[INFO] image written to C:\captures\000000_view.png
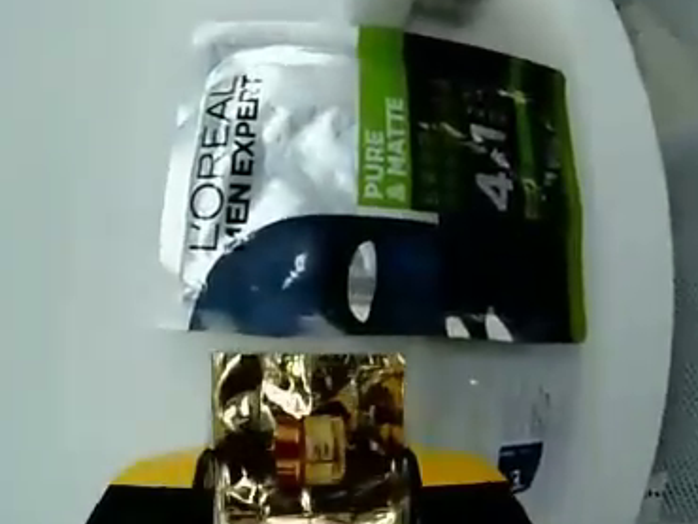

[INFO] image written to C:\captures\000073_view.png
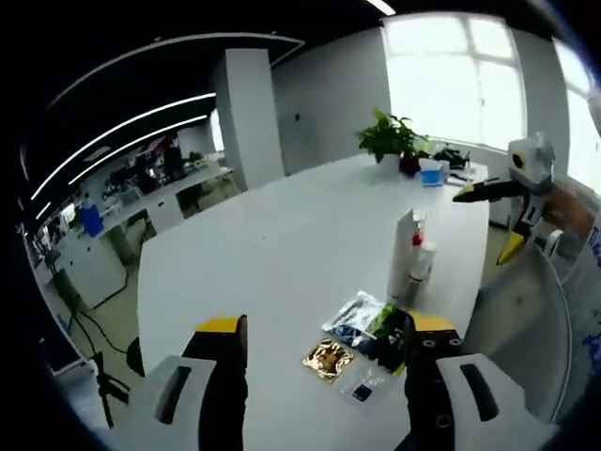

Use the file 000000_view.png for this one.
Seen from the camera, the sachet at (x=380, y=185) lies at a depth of 13.1 centimetres.
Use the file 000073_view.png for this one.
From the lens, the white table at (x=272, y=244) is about 58.3 centimetres away.
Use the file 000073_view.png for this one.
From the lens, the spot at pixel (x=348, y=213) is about 70.3 centimetres away.
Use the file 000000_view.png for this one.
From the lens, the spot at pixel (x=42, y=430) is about 10.6 centimetres away.
